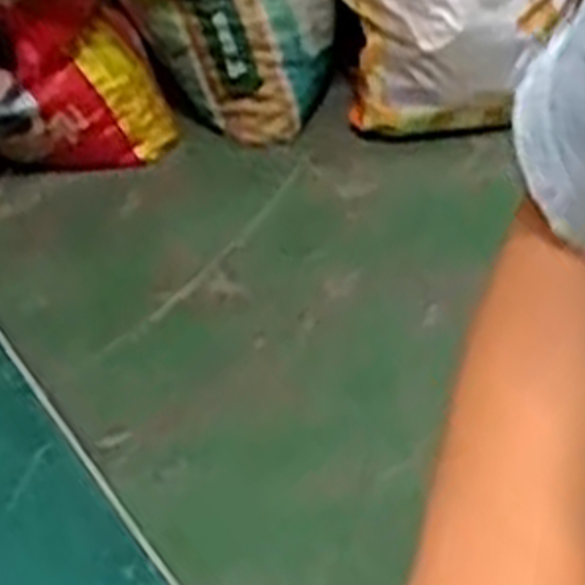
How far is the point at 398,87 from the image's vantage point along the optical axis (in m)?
1.930

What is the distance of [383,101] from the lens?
194.1 cm

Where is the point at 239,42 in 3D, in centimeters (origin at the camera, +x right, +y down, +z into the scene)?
(-6.9, -33.1, 193.0)

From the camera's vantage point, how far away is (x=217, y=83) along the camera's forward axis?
195.2 cm

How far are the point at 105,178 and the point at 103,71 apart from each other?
150 mm

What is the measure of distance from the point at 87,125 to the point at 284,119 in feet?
0.850

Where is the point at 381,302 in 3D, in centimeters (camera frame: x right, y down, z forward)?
(10.3, 1.1, 167.9)

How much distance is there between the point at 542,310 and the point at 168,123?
63.31 inches

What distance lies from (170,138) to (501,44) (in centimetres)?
46.1

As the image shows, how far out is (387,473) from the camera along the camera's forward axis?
1.428 meters

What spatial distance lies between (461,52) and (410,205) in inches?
8.52

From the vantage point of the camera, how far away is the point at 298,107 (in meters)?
1.982

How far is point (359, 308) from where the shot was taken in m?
1.687

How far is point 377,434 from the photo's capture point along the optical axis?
149.0 cm

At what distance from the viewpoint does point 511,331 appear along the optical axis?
39.1cm

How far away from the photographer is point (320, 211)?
1850 millimetres

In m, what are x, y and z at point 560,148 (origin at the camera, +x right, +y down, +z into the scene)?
(0.073, -0.039, 0.389)
